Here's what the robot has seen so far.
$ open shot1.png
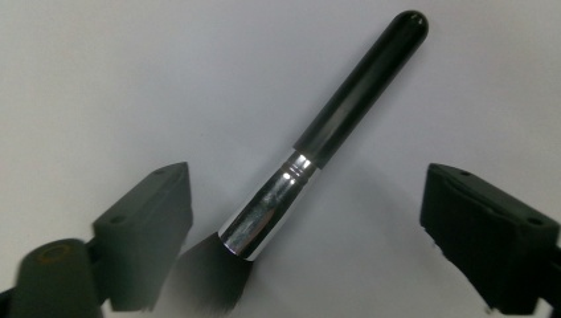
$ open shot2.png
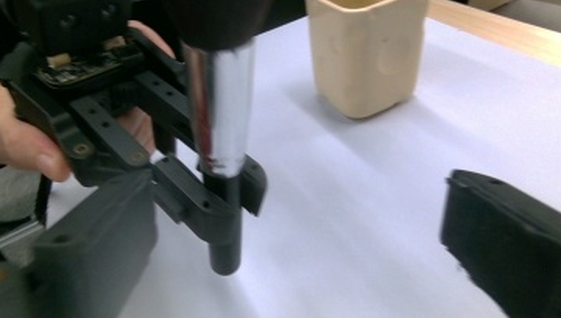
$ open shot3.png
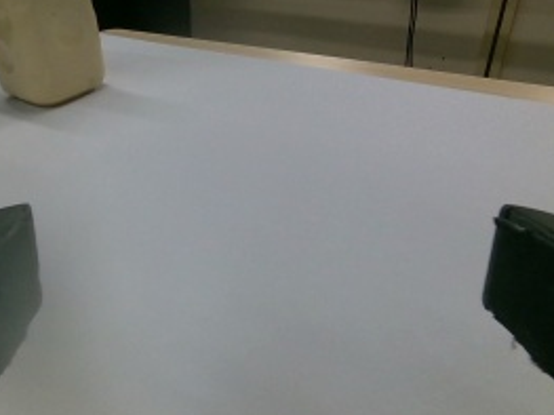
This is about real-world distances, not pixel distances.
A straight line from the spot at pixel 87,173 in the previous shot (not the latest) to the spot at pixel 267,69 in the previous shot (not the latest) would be 32.5 cm long.
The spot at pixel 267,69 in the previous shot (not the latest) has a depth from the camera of 43.1 cm.
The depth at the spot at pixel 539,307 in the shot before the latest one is 6.6 cm.
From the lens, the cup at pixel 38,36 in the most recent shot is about 34.9 cm away.
